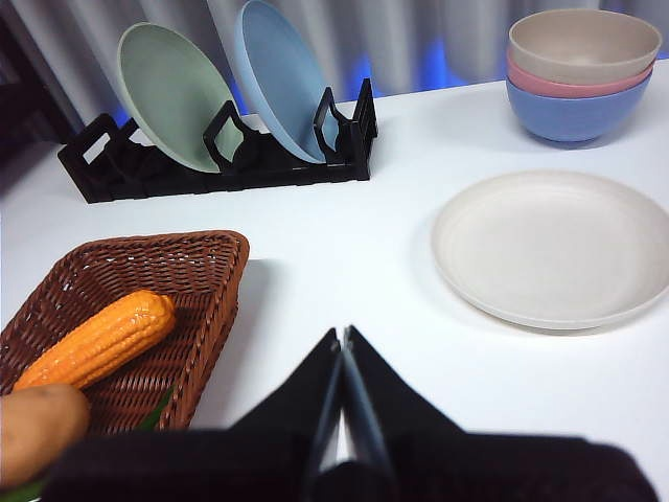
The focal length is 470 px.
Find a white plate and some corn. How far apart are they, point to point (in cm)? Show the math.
White plate: pixel (553, 252), depth ≈ 42.5 cm
Corn: pixel (99, 340), depth ≈ 37.7 cm
Difference across the image ≈ 38.9 cm
Depth difference = 42.5 - 37.7 = 4.8 cm
Total distance = √(difference across the image² + depth difference²) = √(38.9² + 4.8²) = 39.2 cm
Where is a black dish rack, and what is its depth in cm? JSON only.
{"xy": [240, 178], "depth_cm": 61.6}
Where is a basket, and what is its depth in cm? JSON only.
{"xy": [157, 245], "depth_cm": 45.3}
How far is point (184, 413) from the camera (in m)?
0.306
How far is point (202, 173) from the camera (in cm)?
62.3
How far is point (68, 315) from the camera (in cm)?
44.2
